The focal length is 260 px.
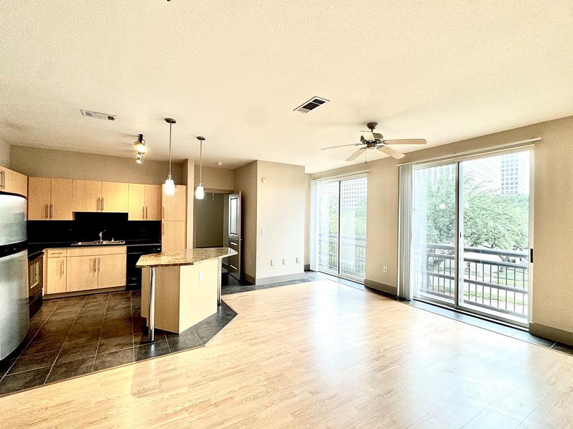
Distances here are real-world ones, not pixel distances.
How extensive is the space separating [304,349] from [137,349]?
193 centimetres

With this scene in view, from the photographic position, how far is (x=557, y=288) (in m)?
3.41

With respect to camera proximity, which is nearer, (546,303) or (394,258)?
(546,303)

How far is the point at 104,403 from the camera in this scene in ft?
6.71

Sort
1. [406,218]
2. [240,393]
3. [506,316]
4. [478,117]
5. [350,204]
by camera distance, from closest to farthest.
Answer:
[240,393]
[478,117]
[506,316]
[406,218]
[350,204]

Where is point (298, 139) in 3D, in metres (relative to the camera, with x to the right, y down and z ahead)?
(0.18, -1.24, 4.31)

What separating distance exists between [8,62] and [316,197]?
252 inches

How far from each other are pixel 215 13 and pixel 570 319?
16.3ft

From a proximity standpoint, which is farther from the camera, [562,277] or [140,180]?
[140,180]

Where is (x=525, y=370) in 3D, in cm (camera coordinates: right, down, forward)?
(242, 159, 271)

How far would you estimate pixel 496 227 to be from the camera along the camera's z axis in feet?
13.5

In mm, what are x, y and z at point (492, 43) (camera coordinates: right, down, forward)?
(1488, -1237, 1943)

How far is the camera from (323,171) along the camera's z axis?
7345 millimetres

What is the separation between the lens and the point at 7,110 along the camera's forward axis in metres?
3.10

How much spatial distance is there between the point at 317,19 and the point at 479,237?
4252 mm

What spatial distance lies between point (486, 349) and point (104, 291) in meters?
6.23

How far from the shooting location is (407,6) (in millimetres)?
1599

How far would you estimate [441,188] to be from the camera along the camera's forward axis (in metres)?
4.82

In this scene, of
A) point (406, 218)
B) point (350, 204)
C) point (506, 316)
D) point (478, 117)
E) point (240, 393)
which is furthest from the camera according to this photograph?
point (350, 204)

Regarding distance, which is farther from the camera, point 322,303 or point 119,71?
point 322,303

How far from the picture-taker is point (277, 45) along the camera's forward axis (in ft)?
6.38

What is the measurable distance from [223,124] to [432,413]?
3.81 metres

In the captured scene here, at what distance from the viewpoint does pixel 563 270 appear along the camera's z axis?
336 cm
